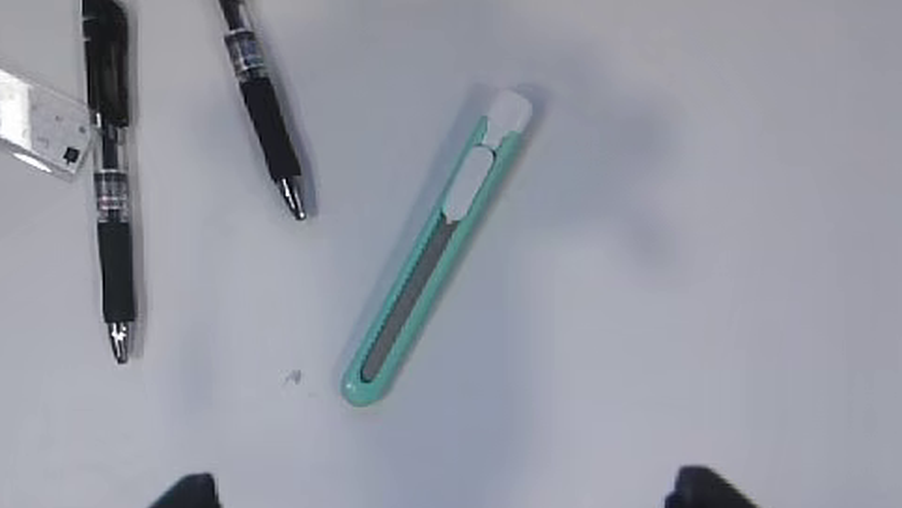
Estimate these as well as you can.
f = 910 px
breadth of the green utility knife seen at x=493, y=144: 1.7 centimeters.
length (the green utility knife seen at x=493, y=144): 12.7 centimeters.
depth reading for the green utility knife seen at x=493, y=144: 32.6 centimeters.
